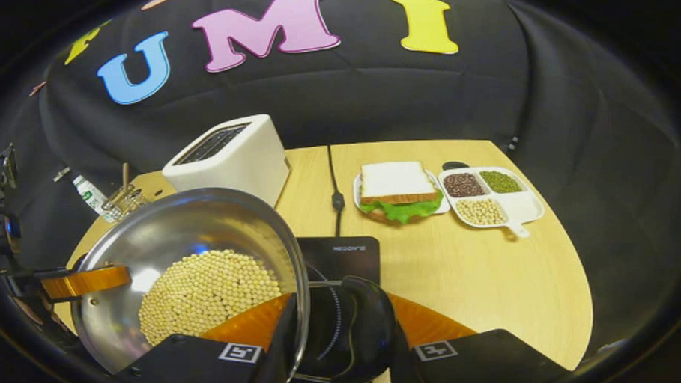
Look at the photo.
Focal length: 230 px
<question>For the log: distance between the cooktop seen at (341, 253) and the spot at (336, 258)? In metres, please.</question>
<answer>0.008 m</answer>
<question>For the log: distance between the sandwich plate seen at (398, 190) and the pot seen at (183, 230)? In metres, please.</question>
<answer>0.263 m</answer>
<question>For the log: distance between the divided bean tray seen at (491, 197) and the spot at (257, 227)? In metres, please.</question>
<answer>0.307 m</answer>
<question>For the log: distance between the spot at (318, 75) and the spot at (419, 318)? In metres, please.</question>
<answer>0.572 m</answer>
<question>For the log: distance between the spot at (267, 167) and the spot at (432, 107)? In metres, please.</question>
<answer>0.467 m</answer>
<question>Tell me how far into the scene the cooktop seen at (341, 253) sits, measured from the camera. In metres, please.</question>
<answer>0.214 m</answer>
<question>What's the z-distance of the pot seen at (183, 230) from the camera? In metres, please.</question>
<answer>0.203 m</answer>
